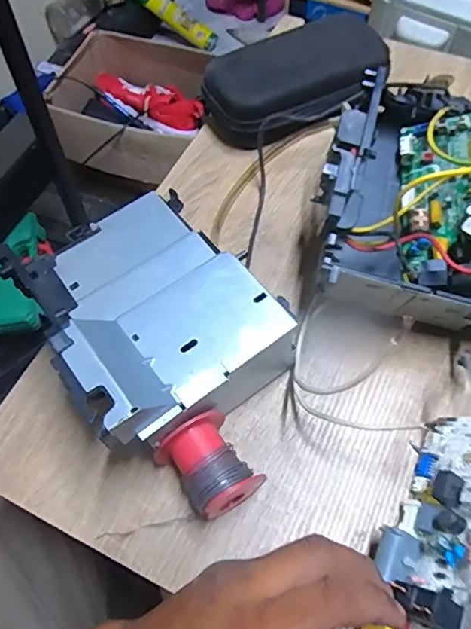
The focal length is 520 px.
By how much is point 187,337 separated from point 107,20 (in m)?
1.665

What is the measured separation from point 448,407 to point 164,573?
0.761 ft

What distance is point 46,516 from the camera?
1.158 feet

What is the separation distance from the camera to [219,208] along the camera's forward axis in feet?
1.579

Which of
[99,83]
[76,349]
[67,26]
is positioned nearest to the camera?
[76,349]

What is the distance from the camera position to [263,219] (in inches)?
18.72

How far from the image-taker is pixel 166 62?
137.5cm

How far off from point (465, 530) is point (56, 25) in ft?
5.722

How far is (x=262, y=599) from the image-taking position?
0.832 feet

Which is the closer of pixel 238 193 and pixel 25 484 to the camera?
pixel 25 484

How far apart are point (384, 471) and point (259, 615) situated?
0.151m

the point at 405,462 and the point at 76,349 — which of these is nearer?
the point at 76,349

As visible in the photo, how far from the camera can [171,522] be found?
344 mm

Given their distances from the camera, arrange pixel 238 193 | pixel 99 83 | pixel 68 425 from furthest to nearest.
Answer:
pixel 99 83 > pixel 238 193 > pixel 68 425

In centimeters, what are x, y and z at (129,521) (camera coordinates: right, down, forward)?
(-7.3, 14.1, 34.8)

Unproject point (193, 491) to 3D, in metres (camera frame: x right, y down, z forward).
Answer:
(-0.026, 0.110, 0.318)

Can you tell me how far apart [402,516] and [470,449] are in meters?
0.063

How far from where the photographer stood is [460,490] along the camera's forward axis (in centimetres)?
32.3

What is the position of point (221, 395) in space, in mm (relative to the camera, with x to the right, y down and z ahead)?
(-9, 55, 347)

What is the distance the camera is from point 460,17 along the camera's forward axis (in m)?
0.948

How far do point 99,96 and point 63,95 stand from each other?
0.280ft

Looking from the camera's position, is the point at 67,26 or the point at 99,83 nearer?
the point at 99,83

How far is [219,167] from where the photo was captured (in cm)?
50.8
